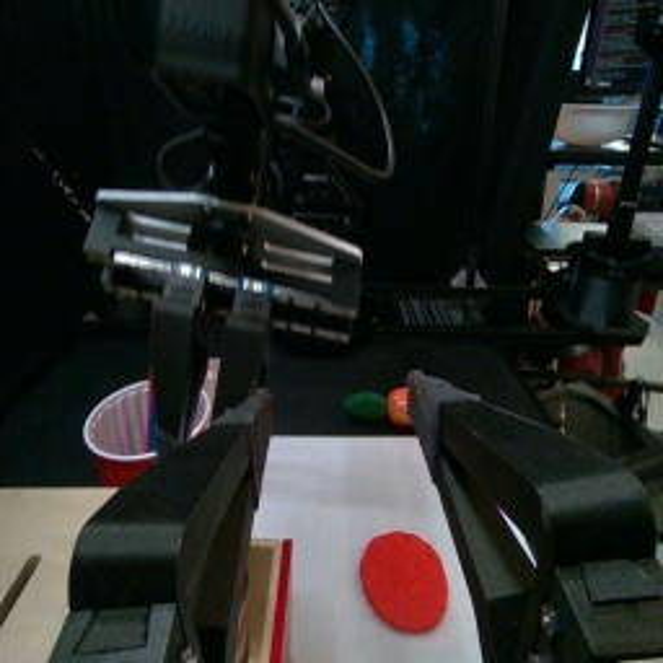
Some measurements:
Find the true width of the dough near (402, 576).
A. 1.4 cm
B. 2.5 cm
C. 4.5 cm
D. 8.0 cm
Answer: D
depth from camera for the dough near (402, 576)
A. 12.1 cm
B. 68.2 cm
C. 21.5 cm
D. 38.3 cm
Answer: D
